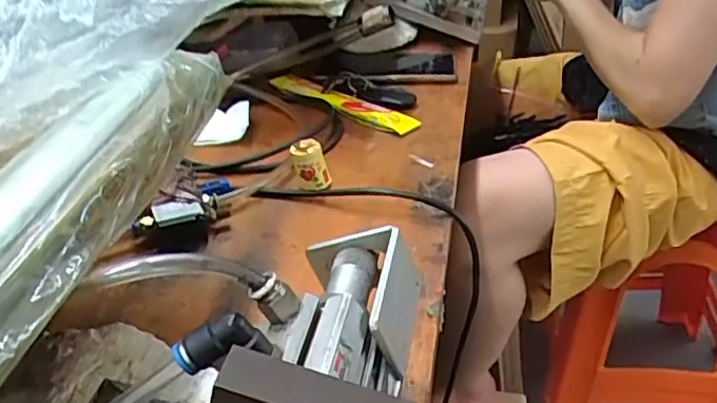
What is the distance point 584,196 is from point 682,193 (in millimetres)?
157

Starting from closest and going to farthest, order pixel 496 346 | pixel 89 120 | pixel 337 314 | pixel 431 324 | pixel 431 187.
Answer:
pixel 337 314 < pixel 89 120 < pixel 431 324 < pixel 431 187 < pixel 496 346

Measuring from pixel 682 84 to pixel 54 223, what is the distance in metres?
0.71

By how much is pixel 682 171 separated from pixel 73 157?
0.73 m

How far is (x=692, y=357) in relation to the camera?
138.3 centimetres

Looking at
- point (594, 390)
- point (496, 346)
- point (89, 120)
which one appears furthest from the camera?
point (594, 390)

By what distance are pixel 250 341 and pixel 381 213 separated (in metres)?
0.27

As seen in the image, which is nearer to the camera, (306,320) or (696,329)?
(306,320)

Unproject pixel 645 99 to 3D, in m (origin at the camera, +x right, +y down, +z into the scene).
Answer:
(0.331, -0.117, 0.736)

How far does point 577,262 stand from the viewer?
76.6 centimetres

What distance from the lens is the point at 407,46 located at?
82.4cm

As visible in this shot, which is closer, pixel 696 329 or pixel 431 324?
pixel 431 324

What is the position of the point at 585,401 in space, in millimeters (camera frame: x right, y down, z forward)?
(402, 353, 1128)

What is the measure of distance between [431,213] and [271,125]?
0.767 ft

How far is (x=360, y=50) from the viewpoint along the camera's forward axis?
85.5 centimetres

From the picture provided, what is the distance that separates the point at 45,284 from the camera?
22.7cm

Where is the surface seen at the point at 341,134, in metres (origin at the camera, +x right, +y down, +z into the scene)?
(-0.017, -0.066, 0.628)

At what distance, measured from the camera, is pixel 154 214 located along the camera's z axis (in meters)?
0.47

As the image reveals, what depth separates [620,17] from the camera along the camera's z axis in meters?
0.84

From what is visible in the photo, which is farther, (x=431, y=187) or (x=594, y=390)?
(x=594, y=390)

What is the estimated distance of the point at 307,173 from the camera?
0.53 m

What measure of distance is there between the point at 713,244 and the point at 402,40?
533 mm

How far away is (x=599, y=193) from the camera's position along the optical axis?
28.97 inches
